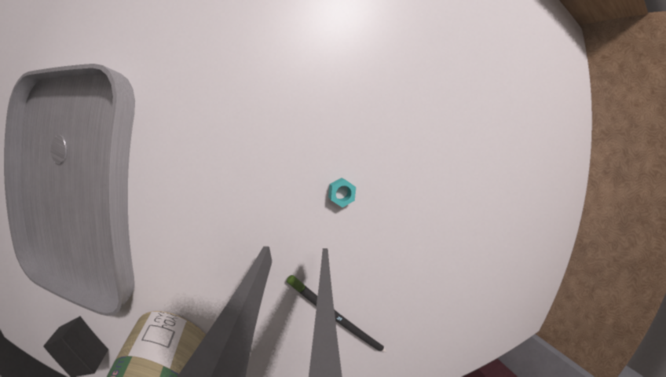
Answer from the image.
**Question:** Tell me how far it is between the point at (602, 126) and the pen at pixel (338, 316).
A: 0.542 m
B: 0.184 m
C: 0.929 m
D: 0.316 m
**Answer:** A

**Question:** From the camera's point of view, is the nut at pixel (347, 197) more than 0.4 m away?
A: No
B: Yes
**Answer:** A

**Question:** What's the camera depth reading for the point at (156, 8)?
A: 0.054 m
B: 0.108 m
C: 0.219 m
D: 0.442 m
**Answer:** B

